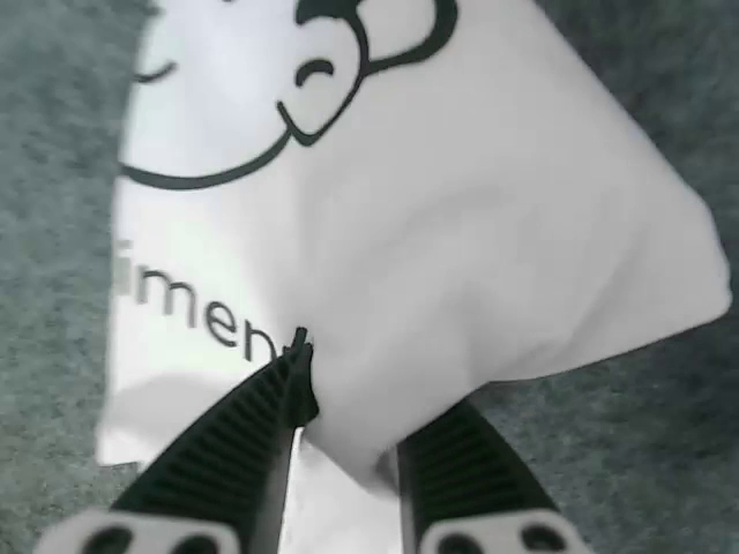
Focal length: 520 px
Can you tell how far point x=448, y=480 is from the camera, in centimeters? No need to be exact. about 9 cm
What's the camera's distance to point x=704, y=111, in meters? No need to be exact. about 0.15 m
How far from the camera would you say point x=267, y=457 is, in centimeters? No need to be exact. about 9 cm
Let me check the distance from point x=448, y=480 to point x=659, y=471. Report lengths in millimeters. about 146 mm
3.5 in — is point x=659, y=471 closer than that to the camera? no
